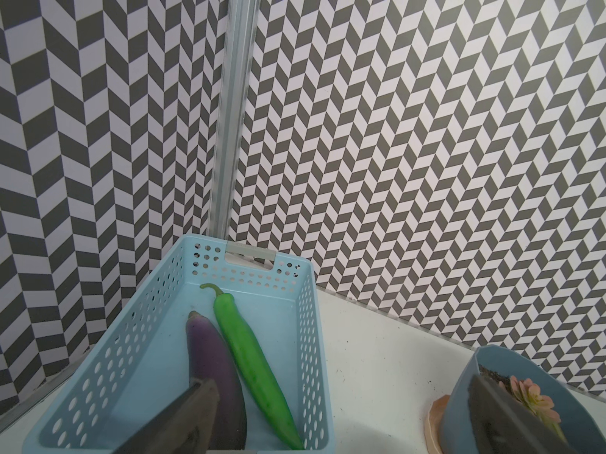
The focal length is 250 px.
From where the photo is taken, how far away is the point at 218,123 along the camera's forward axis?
490mm

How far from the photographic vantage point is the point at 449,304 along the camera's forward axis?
49.9cm

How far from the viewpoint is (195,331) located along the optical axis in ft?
1.094

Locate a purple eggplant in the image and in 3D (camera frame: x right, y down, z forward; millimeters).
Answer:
[209,361], at (-108, 149, 298)

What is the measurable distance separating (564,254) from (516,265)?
7.6 cm

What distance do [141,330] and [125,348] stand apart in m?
0.032

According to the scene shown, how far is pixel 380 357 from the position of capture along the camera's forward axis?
420mm

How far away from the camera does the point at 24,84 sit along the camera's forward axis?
0.227 m

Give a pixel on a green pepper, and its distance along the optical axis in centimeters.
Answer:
(249,354), 32.7 centimeters

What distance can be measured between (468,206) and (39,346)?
0.625 meters

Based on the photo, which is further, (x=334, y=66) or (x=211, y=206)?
(x=211, y=206)

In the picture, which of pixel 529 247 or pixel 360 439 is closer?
pixel 360 439

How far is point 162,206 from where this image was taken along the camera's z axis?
430mm

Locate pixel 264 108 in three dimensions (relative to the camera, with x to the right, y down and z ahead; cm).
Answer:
(-6.3, -19.2, 46.6)

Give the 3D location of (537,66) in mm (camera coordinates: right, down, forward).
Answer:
(334, -216, 350)

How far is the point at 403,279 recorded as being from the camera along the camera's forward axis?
1.666 ft

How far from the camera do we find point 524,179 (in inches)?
15.80

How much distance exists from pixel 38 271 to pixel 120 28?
0.792 feet

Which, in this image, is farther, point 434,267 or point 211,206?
point 211,206
